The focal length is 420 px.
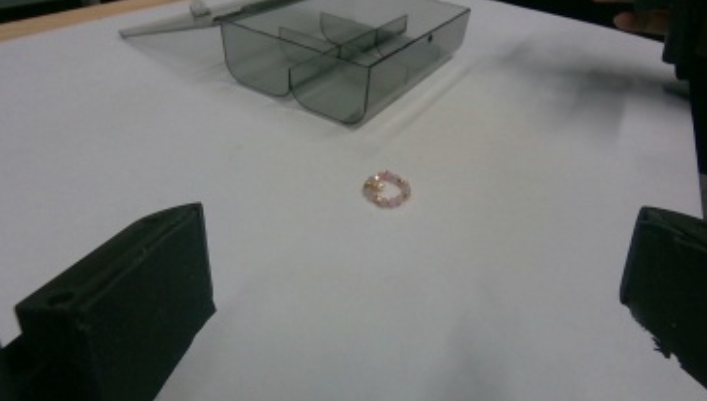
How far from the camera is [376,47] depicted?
1.251ft

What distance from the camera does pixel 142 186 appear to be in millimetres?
228

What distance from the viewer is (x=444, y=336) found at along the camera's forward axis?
17.1 centimetres

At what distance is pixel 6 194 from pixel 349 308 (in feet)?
0.595

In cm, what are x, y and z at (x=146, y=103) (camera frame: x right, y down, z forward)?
(-14.1, -6.6, 29.4)

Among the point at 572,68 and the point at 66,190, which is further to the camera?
the point at 572,68

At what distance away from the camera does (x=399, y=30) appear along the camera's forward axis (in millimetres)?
407

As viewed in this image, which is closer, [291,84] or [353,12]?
[291,84]

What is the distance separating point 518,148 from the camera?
285 millimetres

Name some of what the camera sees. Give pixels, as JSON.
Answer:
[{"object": "ring", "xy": [388, 188]}]

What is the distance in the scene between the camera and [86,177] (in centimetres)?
23.1

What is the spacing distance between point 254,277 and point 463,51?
331mm

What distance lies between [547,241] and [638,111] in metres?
0.212

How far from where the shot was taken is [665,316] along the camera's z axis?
72 mm

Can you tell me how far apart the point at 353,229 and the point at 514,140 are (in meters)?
0.151

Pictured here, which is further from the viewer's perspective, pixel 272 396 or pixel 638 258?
pixel 272 396

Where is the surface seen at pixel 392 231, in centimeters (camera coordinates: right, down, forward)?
(2.0, 1.6, 21.5)

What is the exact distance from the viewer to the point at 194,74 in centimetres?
33.3
